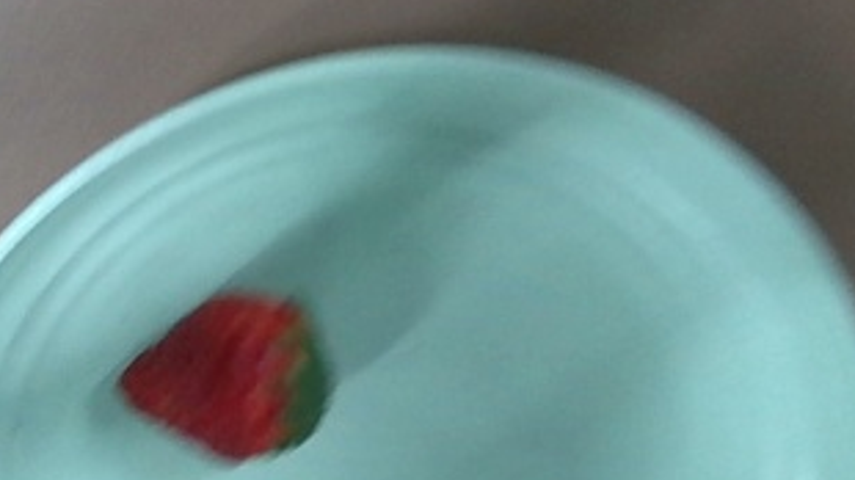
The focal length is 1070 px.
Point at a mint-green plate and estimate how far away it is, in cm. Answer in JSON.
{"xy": [586, 321], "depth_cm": 21.8}
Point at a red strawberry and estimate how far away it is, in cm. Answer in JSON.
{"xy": [235, 376], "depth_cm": 18.9}
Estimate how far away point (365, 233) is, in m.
0.211
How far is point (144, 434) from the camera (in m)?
0.213
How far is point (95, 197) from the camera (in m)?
0.192
